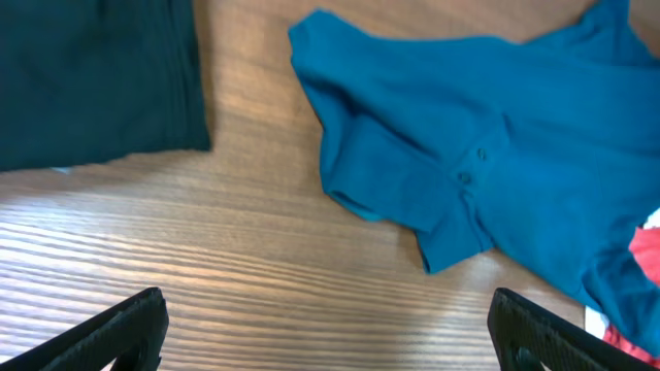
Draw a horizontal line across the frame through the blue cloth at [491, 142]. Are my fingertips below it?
yes
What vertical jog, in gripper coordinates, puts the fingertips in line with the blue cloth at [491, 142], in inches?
down: 2.2
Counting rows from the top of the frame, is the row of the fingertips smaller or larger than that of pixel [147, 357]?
smaller
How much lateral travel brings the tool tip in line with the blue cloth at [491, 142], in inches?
right: 7.5
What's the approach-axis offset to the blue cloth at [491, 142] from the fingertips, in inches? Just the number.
12.1
